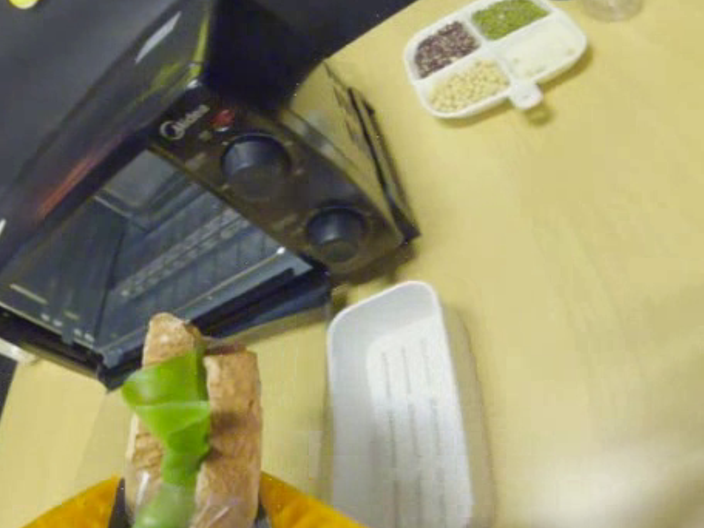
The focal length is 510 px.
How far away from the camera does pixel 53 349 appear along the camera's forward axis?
411mm

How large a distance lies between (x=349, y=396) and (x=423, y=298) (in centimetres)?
7.7

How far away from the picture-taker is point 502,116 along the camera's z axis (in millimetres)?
360

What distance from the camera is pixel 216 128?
23.6cm

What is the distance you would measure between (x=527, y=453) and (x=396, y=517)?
0.260 ft

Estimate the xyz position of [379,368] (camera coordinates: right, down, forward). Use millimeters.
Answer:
(19, 71, 304)

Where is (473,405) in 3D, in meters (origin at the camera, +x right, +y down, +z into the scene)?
(0.066, 0.077, 0.239)

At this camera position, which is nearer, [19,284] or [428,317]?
[428,317]

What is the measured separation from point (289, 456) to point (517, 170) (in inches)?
10.35

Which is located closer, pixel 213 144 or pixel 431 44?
pixel 213 144

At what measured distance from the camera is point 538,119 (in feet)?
1.106

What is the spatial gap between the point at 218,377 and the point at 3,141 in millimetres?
853

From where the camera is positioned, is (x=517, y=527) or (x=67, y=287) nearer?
(x=517, y=527)

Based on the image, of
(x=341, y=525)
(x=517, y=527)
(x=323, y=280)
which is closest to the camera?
(x=341, y=525)

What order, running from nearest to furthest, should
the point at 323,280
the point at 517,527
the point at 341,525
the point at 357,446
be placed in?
the point at 341,525 < the point at 517,527 < the point at 357,446 < the point at 323,280

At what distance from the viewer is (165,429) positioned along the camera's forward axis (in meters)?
0.107

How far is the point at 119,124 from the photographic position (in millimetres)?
263

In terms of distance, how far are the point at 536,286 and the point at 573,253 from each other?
3.1 centimetres

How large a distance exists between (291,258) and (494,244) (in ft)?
0.485

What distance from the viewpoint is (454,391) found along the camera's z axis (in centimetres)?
22.3

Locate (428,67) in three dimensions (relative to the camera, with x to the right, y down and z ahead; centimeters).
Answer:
(8.4, -19.8, 42.4)

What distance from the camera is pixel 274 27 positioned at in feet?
1.186

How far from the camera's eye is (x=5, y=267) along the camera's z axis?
1.055ft
